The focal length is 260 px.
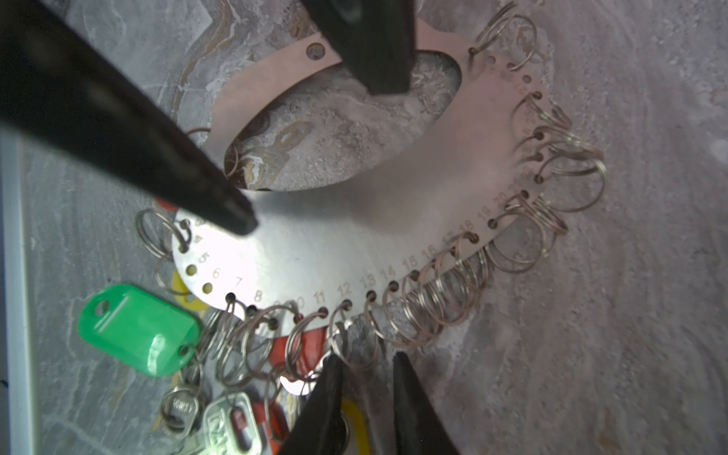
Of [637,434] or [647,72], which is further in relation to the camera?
[647,72]

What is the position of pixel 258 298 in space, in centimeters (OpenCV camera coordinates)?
(-4.4, 3.0, 10.4)

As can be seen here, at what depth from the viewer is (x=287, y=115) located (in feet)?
0.404

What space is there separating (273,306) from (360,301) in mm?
35

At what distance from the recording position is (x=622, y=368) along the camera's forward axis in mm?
99

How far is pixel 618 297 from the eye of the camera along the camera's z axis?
0.342ft

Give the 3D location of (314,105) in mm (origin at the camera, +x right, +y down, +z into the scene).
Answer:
(-25, -52, 124)

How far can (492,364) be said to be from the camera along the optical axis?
101 mm

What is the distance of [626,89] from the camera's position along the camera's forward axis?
0.399ft

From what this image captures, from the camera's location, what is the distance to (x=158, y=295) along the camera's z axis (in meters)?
0.109

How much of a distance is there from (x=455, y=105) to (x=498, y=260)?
0.069 metres

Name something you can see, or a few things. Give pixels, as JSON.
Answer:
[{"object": "keyring", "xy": [354, 244]}]

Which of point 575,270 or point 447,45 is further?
point 447,45

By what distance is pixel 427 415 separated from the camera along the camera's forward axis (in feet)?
0.214

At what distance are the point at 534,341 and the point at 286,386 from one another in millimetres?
100

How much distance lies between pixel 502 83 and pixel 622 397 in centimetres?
13.2

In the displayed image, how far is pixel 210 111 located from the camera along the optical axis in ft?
0.408

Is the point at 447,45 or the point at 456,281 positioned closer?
the point at 456,281
